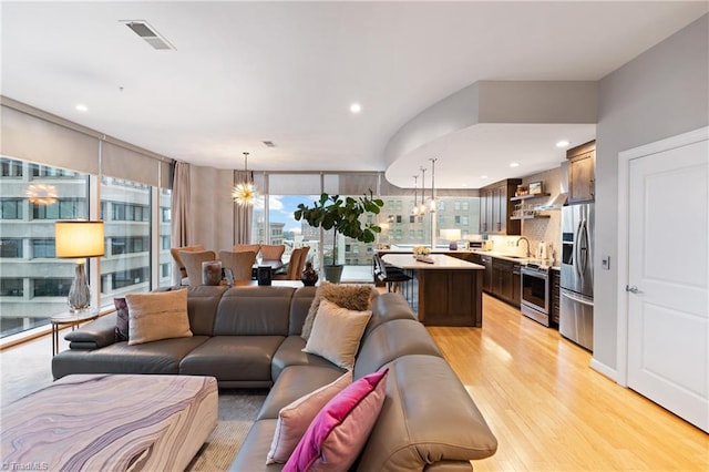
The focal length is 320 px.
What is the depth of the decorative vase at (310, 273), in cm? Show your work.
Endpoints: (308, 261), (308, 286)
Physical size ≈ 28.7 cm
Size in pixels = 286 - 261 = 25 px
Distance = focal length * physical size / size in pixels = 320 * 28.7 / 25 = 367.4 cm
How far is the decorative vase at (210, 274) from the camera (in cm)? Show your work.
Endpoints: (212, 260), (212, 285)
Physical size ≈ 27.5 cm
Size in pixels = 285 - 260 = 25 px
Distance = focal length * physical size / size in pixels = 320 * 27.5 / 25 = 352.0 cm
